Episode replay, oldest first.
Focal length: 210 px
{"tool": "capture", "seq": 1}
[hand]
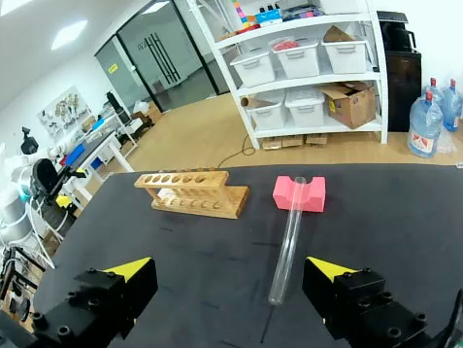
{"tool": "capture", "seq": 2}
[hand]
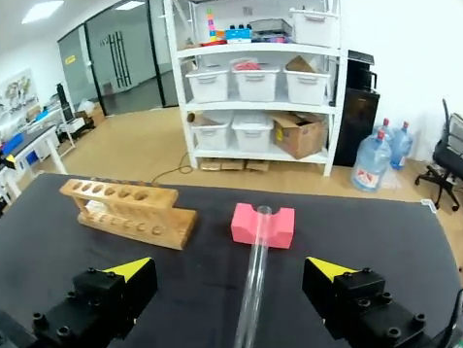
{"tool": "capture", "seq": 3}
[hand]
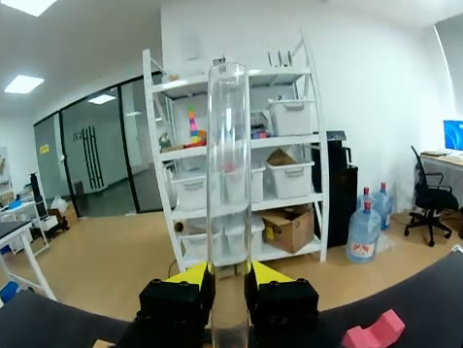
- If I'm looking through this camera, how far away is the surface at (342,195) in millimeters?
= 1512
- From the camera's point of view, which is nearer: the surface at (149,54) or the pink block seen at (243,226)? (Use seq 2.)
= pink block seen at (243,226)
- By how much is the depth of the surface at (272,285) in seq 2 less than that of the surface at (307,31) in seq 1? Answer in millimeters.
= 1084
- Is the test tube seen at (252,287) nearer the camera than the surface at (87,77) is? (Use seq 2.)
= Yes
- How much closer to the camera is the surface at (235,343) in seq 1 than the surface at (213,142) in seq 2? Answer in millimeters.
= 1448
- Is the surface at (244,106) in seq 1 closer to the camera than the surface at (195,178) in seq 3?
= No
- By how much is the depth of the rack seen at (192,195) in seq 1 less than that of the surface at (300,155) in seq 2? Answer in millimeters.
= 1062
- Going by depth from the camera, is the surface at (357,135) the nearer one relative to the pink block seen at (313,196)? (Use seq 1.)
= No
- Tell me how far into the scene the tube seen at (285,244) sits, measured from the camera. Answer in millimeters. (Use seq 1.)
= 267
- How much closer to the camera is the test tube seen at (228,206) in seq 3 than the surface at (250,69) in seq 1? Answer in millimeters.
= 1259
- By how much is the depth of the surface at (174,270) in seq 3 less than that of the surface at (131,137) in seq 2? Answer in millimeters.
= 932
